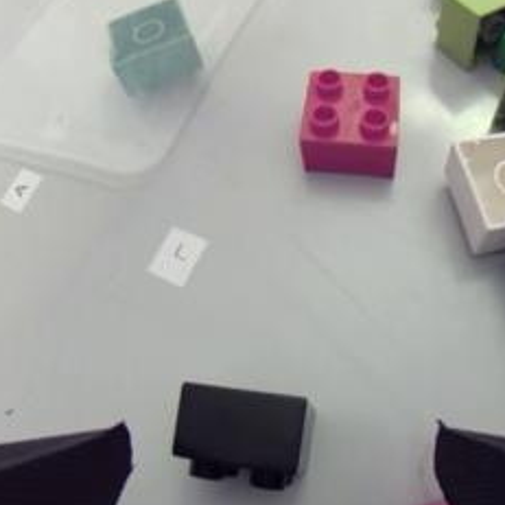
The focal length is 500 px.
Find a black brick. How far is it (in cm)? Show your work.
Pixel: (243, 433)
Opposite edges: (176, 429), (309, 446)
Size in the image = sqrt((309 - 176)^2 + (446 - 429)^2) = 134 px
Physical size: about 3.3 cm
Depth = focal length * physical size / size in the image = 500 * 3.3 / 134 = 12.3 cm
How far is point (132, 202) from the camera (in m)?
0.175
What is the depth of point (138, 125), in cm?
18.4
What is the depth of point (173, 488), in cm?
14.5
